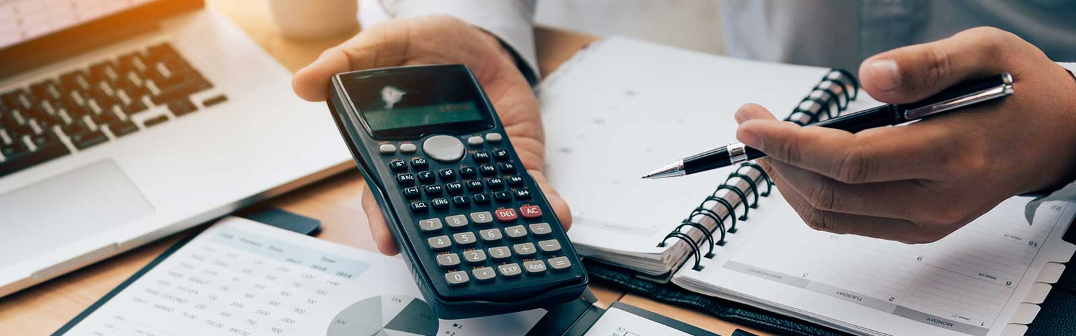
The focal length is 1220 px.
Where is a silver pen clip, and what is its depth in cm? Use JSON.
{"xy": [962, 100], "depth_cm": 47.9}
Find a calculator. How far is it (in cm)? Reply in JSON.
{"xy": [455, 192], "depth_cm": 54.2}
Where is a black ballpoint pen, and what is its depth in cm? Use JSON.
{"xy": [853, 121], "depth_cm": 49.7}
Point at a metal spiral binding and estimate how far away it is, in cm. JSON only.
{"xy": [812, 112], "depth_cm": 63.2}
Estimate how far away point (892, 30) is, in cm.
76.2
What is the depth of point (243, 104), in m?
0.695
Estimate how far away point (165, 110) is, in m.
0.684
